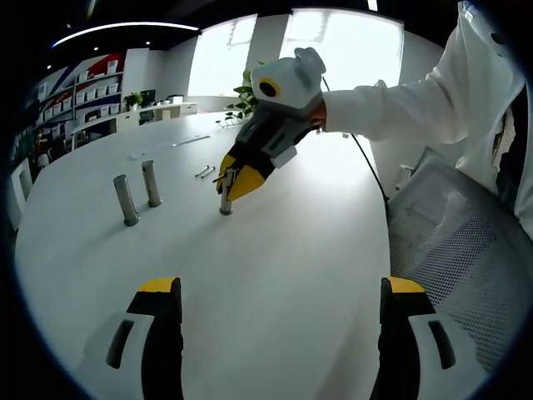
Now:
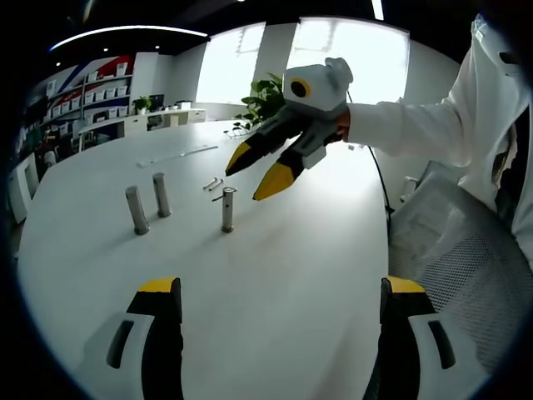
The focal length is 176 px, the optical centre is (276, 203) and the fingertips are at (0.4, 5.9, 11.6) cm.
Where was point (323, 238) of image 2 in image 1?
[320, 224]
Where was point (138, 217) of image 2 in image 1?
[127, 207]
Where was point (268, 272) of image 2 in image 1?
[266, 259]
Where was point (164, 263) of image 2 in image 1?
[157, 254]
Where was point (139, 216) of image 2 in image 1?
[128, 206]
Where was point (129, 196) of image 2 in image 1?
[117, 185]
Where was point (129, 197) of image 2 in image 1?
[117, 187]
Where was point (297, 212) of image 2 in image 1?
[292, 197]
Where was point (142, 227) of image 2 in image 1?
[132, 217]
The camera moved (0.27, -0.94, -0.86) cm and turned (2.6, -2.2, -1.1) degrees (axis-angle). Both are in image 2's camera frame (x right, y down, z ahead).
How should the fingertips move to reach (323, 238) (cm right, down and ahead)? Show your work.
Match in image 1: (320, 224)
Lens distortion: small
Without the rotation = (320, 224) rotated by (-2.6, 2.2, 1.1) degrees = (327, 233)
Disparity in y = 233 − 238 = -5 px, too small to triangulate
Estimated depth ≈ 26.2 cm
Right of the camera ≈ 7.2 cm
Down from the camera ≈ 5.4 cm
Offset = (right, down, depth) − fingertips = (7.2, 5.4, 26.2) − (0.4, 5.9, 11.6) = (6.8, -0.5, 14.6) cm
Would closing now pinch that exact spot? no
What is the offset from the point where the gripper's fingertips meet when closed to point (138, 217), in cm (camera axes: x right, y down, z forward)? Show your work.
Match in image 1: (127, 207)
Lens distortion: too large to triangulate
Estimated depth ≈ 18.1 cm
Right of the camera ≈ -18.4 cm
Down from the camera ≈ 1.7 cm
Offset = (right, down, depth) − fingertips = (-18.4, 1.7, 18.1) − (0.4, 5.9, 11.6) = (-18.8, -4.2, 6.5) cm
Would closing now pinch that exact spot? no
